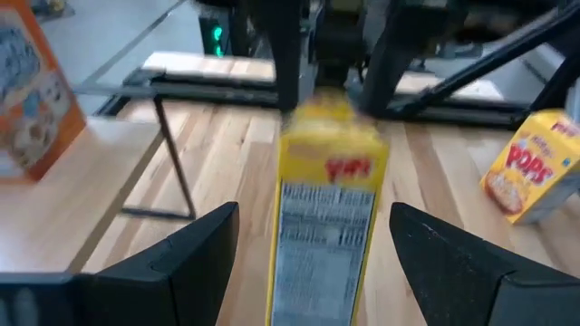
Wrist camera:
If this image were projected onto a see-through screen, is the orange box at (41, 113) on the right or left for viewers on the projector's side?
Answer: left
Poking the orange box at (41, 113) so it moves away from the image's vertical centre line: left or right side?
Answer: right
